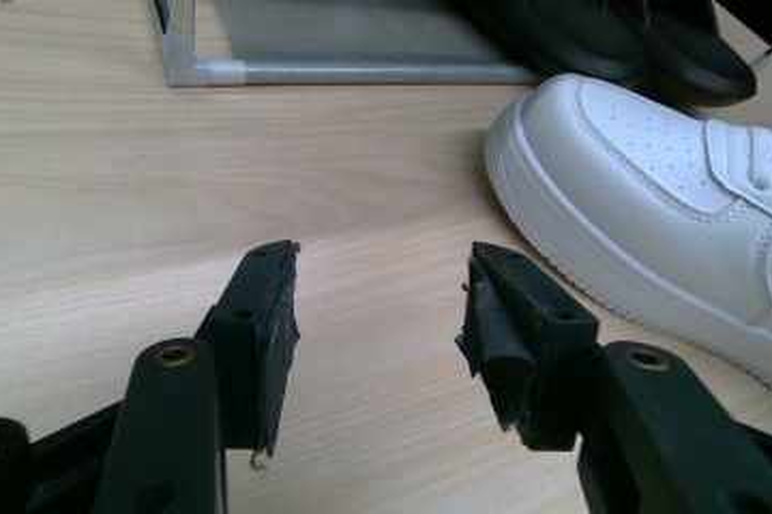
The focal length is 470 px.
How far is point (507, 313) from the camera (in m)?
0.085
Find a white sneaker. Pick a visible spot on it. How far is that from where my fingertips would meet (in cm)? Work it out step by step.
Where the fingertips would meet: at (382, 288), depth ≈ 11.4 cm
White sneaker: at (648, 193), depth ≈ 18.6 cm
Forward = object depth − fingertip depth = 18.6 − 11.4 = 7.2 cm
Right of the fingertips ≈ 11.4 cm
Down from the fingertips ≈ -3.3 cm
Straight-line distance = √(forward² + right² + down²) = √(7.2² + 11.4² + (-3.3)²) = 13.9 cm
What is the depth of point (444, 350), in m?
0.181
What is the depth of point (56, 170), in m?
0.175
